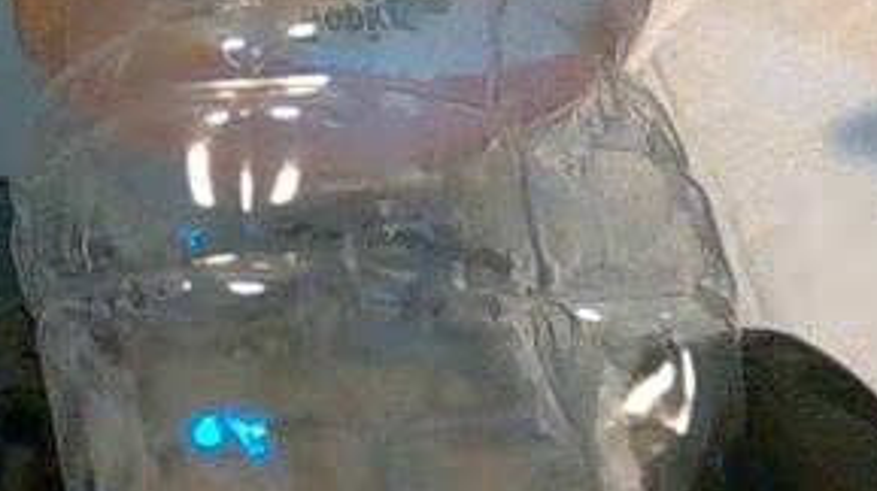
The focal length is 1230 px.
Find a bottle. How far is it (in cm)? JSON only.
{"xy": [380, 289], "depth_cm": 7.3}
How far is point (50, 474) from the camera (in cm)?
7.9
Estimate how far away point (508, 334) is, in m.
0.07
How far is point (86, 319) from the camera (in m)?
0.08
